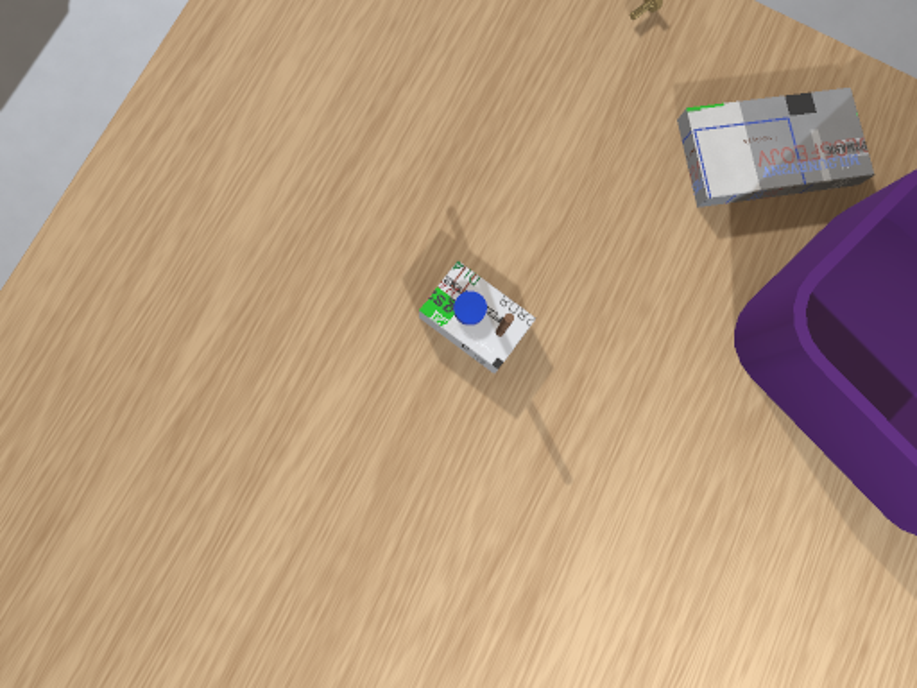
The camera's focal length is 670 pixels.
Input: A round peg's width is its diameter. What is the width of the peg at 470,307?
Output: 22 mm
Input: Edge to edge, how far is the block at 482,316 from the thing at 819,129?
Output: 152 mm
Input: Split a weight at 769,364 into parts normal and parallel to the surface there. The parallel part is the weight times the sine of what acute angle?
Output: 90°
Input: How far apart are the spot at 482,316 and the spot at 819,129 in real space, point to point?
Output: 284 mm
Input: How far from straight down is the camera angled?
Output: 10°
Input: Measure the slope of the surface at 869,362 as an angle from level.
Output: 0°
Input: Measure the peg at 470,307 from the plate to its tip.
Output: 7 mm
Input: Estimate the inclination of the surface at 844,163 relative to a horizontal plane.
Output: 0°
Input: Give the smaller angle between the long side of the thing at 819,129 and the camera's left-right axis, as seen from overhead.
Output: 9°
